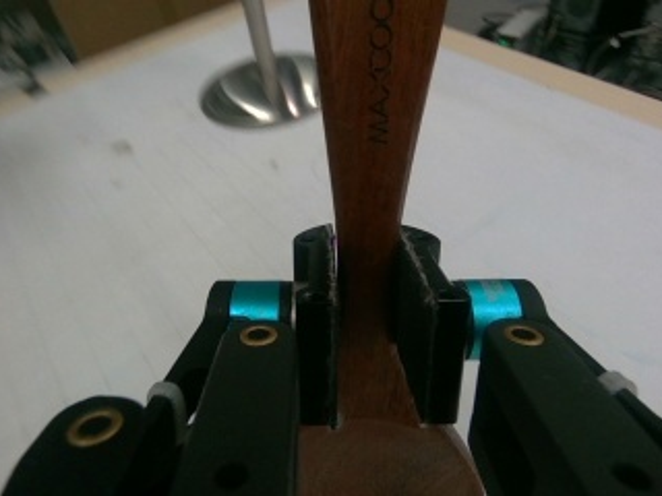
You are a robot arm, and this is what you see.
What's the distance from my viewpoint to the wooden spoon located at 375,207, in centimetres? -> 8.4
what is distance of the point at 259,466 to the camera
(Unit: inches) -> 1.8
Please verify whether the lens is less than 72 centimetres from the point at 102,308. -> Yes
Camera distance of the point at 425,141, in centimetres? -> 37.9
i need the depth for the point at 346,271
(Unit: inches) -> 3.7
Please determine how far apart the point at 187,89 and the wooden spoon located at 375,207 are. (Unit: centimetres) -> 46.4
